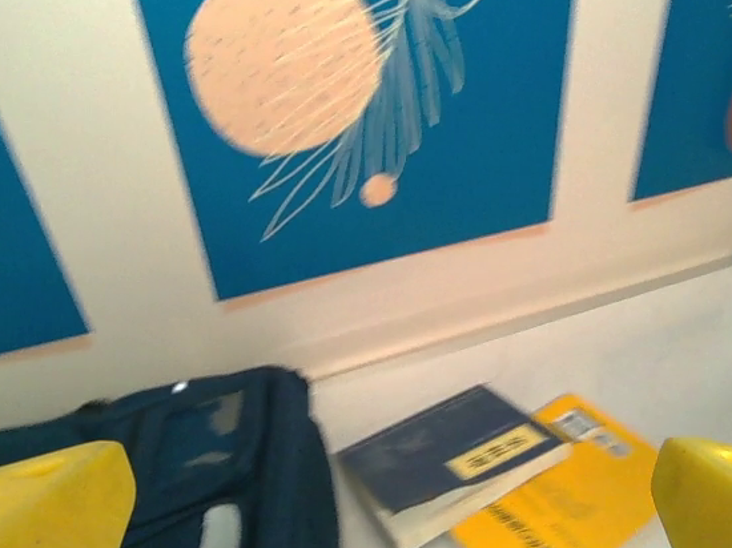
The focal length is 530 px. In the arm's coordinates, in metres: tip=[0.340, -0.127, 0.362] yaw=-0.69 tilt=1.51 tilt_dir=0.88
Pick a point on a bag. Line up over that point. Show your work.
Bag: at (236, 515)
Where the gripper would land: below the picture
Offset right in the picture ≈ -0.118 m
Offset up in the picture ≈ 0.167 m
Picture right, in the arm's axes = (cos(yaw), sin(yaw)) = (cos(-0.69), sin(-0.69)) = (0.771, -0.637)
Picture up, in the arm's axes = (-sin(yaw), cos(yaw)) = (0.637, 0.771)
Move = offset right × picture right + offset up × picture up = -0.118 × (0.771, -0.637) + 0.167 × (0.637, 0.771) = (0.015, 0.204) m
New position = tip + move = (0.340, -0.127) + (0.015, 0.204) = (0.355, 0.077) m
Distance to move = √(0.015² + 0.204²) = 0.205 m
Lined up before moving (within 0.02 m)? 0.205 ≥ 0.02, so no
